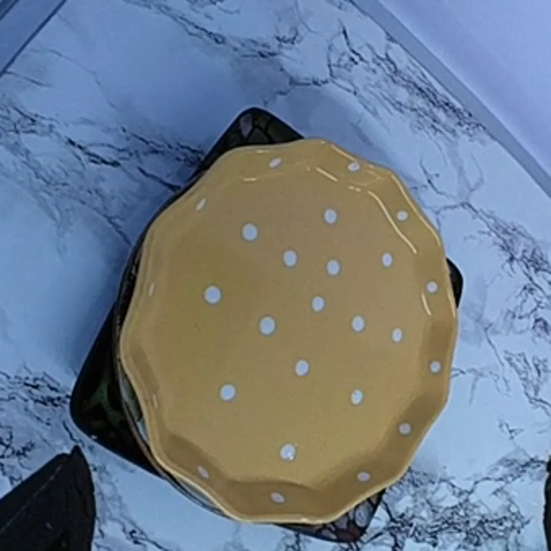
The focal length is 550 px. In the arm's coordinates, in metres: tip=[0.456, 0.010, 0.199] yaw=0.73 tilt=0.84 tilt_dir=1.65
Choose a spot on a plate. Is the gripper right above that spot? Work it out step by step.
Plate: pixel (286, 343)
Spot straight below the gripper: (122, 394)
Gap right in the image ~ 0.082 m
Gap up in the image ~ 0.022 m
Image right, in the arm's axes = (cos(yaw), sin(yaw)) = (cos(0.73), sin(0.73)) = (0.745, 0.667)
Image up, in the arm's axes = (-sin(yaw), cos(yaw)) = (-0.667, 0.745)
Move = gap right * image right + gap up * image up = 0.082 * (0.745, 0.667) + 0.022 * (-0.667, 0.745) = (0.046, 0.071) m
New position = tip + move = (0.456, 0.010) + (0.046, 0.071) = (0.502, 0.081) m
Distance to move = sqrt(0.046**2 + 0.071**2) = 0.085 m
Lined up (within 0.02 m)? 0.085 >= 0.02, so no
